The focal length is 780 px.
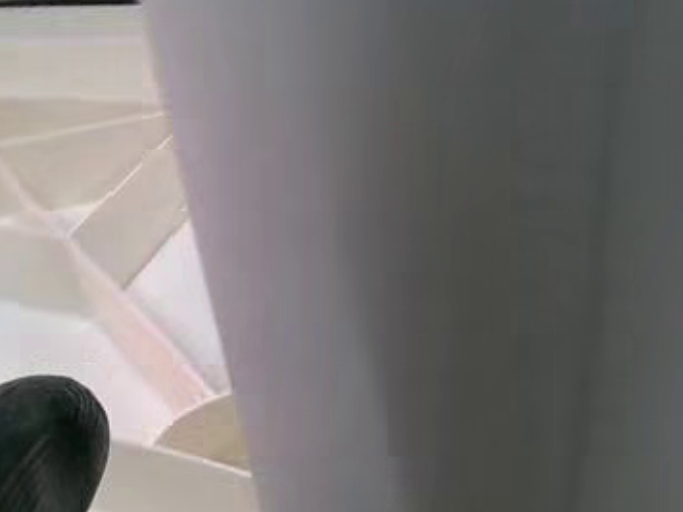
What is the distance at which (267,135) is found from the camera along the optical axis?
4.9 cm

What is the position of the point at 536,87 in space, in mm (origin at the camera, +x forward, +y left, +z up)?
(44, -11, 9)

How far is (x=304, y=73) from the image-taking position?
0.047m

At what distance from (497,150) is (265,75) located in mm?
15

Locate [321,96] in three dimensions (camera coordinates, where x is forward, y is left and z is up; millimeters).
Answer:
(47, 1, 9)

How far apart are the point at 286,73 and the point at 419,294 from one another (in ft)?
0.052

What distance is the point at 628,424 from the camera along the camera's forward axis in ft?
0.178

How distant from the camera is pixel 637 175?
0.154ft

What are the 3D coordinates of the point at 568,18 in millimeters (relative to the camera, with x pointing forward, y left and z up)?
(43, -12, 12)

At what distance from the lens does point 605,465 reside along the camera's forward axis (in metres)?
0.055

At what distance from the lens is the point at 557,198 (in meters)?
0.047

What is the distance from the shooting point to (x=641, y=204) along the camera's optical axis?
4.8cm

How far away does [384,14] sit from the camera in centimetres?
4.4

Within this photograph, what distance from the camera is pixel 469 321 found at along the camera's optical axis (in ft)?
0.164
